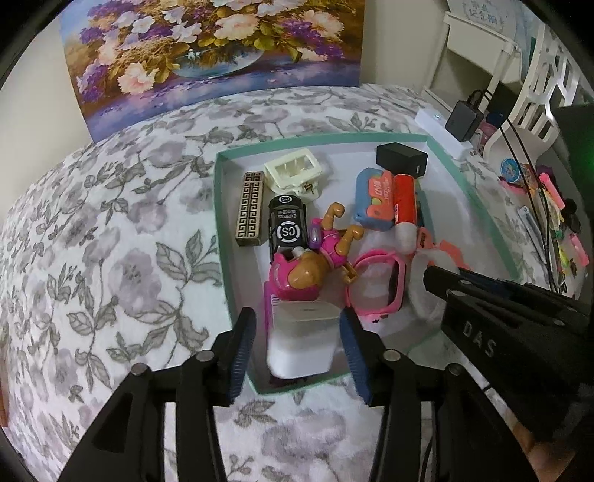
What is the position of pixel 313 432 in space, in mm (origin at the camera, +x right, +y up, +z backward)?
(13, -136, -135)

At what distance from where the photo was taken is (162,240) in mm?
204

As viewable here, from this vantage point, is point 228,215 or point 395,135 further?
point 395,135

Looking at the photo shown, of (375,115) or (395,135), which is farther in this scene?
(375,115)

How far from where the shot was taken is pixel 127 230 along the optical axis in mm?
208

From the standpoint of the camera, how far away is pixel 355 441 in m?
0.130

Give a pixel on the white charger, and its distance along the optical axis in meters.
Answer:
(302, 342), 0.114 meters

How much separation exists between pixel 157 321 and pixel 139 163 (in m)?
0.225

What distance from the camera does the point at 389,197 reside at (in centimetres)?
20.3

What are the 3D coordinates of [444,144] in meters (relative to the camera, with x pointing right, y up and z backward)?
(0.255, 0.191, -0.297)

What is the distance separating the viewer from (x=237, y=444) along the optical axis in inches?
4.99

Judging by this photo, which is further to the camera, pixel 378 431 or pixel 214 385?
pixel 378 431

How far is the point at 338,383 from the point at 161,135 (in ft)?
1.344

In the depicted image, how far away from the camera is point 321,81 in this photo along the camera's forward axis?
0.359 meters

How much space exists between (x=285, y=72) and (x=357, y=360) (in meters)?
0.464

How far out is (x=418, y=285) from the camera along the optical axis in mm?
156

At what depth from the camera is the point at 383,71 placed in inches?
16.23

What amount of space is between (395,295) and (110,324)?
10.47 inches
